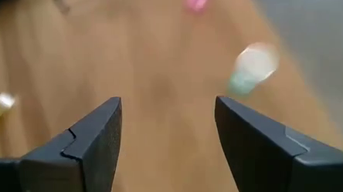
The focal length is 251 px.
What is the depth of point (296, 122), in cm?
23.1
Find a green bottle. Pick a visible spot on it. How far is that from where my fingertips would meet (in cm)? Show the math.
Where the fingertips would meet: pixel (173, 106), depth ~ 10.9 cm
Green bottle: pixel (248, 69), depth ~ 18.6 cm
Forward = object depth - fingertip depth = 18.6 - 10.9 = 7.7 cm
Right of the fingertips ~ 6.3 cm
Down from the fingertips ~ -1.4 cm
Total distance = sqrt(forward**2 + right**2 + down**2) = sqrt(7.7**2 + 6.3**2 + (-1.4)**2) = 10.0 cm
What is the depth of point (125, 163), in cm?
23.1
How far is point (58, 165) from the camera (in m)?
0.050
